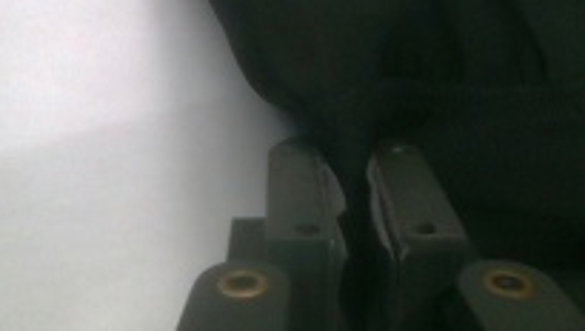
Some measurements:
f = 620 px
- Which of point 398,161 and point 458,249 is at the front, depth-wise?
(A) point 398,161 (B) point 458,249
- (B)
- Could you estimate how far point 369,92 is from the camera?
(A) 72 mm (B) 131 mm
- (B)
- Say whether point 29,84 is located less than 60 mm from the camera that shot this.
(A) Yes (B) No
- (B)
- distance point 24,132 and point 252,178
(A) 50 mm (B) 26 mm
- (A)
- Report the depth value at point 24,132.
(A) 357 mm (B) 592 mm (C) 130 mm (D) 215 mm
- (C)
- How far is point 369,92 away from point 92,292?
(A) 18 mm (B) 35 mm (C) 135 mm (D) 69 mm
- (D)
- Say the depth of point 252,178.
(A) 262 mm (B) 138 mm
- (B)
